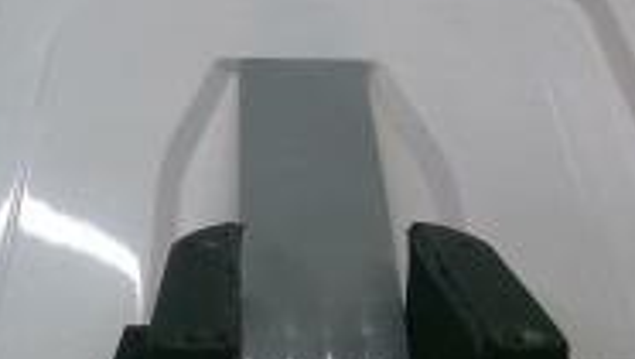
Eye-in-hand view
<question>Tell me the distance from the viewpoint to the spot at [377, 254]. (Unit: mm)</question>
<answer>Roughly 122 millimetres.</answer>
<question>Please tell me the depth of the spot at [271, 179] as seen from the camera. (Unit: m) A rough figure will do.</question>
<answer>Around 0.14 metres.</answer>
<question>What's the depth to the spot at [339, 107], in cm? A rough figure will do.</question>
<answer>Roughly 16 centimetres from the viewpoint.</answer>
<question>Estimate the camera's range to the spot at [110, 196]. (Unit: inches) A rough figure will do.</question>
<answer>6 inches from the camera.</answer>
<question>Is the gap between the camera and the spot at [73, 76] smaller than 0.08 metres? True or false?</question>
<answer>False.</answer>
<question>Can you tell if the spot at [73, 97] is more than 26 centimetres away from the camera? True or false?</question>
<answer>False.</answer>
